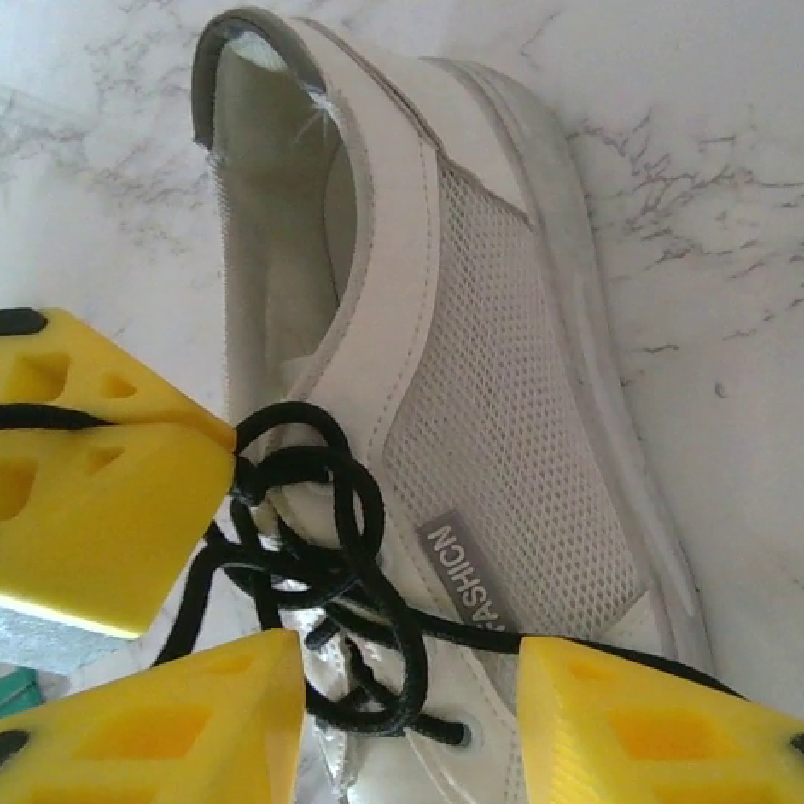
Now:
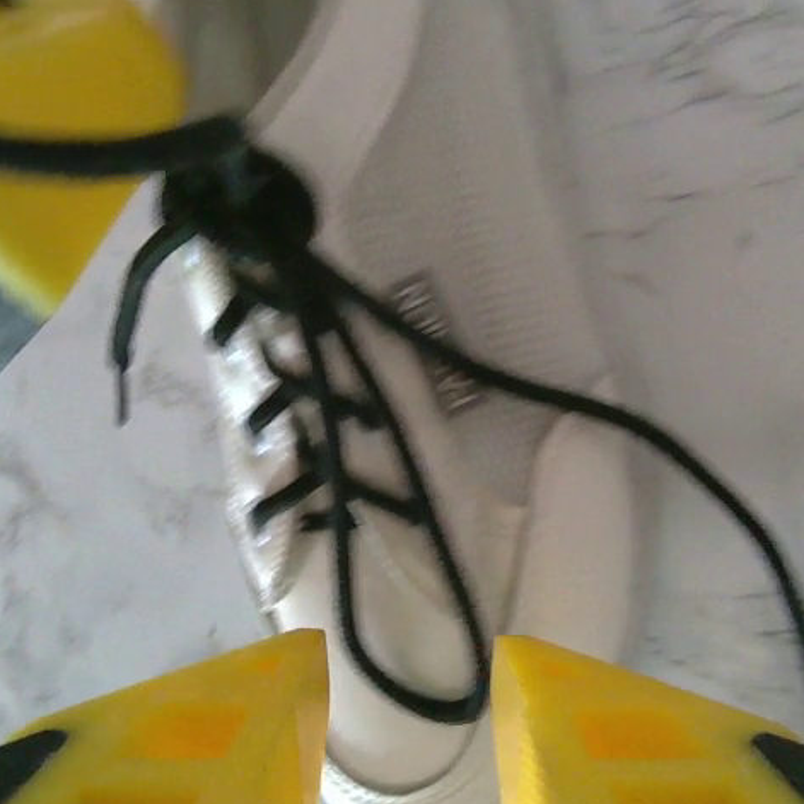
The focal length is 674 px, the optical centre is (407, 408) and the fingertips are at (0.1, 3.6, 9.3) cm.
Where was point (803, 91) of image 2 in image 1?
[761, 247]
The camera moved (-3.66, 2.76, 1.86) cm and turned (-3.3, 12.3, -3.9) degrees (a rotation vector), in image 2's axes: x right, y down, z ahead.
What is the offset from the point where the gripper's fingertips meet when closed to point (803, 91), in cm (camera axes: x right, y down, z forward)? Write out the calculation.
Same point in image 1: (761, 247)
Lens distortion: small
Without the rotation = (761, 247) rotated by (3.3, -12.3, 3.9) degrees = (607, 239)
Parallax in x = 607 - 803 = -196 px
Pixels from centre = 607 - 407 = 200 px
Depth = (focal length × move right - pixels from centre × move ahead) / parallax = (674 × (-3.66) - 200 × 1.86) / (-196) = (-2466.84 - 372) / (-196) = -2838.84 / (-196) = 14.5 cm
Right of the camera = (x - centre x) × depth / focal length = (803 - 407) × 14.5 / 674 = 8.5 cm
Down from the camera = (y - centre y) × depth / focal length = (91 - 408) × 14.5 / 674 = -6.8 cm
From the fingertips = (right, down, depth) - fingertips = (8.5, -6.8, 14.5) - (0.1, 3.6, 9.3) = (8.4, -10.4, 5.2) cm
Between the fingers? no
